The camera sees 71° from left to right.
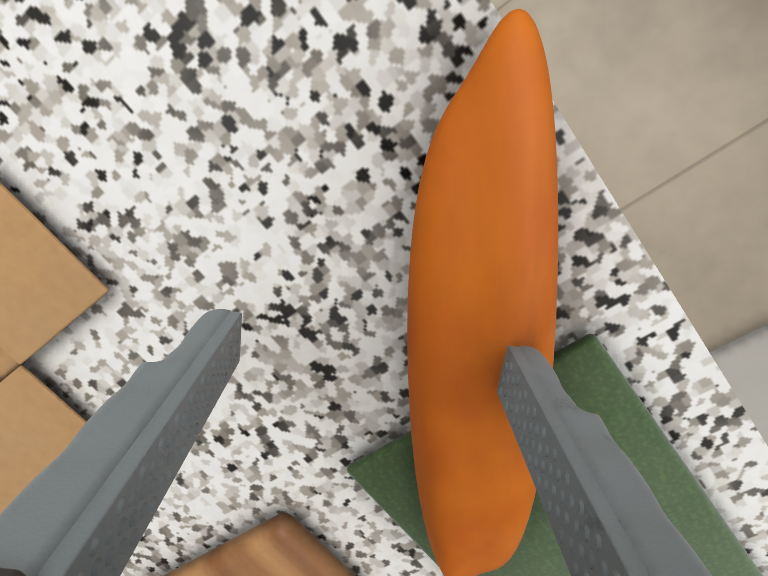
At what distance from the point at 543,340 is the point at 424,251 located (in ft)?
0.150

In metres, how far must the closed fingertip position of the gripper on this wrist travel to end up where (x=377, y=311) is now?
0.044

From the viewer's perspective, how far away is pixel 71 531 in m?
0.078

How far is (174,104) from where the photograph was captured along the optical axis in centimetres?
18.4

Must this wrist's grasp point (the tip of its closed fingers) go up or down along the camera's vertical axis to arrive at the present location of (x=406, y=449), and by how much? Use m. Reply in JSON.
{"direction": "down", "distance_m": 0.048}

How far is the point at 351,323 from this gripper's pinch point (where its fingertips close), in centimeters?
4.8

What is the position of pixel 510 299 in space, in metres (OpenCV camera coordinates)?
(0.037, 0.003, 0.159)

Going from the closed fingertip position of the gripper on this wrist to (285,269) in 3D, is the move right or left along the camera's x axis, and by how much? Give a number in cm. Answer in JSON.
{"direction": "left", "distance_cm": 3.4}

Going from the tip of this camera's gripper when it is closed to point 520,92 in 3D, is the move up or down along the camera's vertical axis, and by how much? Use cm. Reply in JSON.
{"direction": "up", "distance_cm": 7.2}

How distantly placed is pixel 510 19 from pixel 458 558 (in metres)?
0.188

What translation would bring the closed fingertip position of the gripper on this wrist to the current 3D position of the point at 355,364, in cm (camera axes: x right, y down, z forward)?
(-0.8, 1.1, 5.4)

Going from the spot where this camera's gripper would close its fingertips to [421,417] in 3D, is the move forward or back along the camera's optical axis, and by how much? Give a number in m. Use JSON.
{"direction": "forward", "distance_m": 0.025}

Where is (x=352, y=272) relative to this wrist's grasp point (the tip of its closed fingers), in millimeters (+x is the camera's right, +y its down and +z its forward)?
(-8, -26, 37)

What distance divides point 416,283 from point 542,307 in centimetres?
4.0

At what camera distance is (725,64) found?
37.61 inches

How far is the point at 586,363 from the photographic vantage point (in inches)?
7.94

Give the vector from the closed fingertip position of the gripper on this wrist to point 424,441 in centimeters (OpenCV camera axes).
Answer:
(1.8, 3.5, 2.8)

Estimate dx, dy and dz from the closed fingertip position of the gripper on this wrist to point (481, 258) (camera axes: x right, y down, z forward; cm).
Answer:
(3.2, -2.9, -0.8)

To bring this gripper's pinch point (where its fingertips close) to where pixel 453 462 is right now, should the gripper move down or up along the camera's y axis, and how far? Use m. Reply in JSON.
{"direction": "down", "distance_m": 0.041}

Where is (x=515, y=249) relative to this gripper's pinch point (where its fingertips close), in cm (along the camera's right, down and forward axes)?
(4.1, -3.1, -1.3)
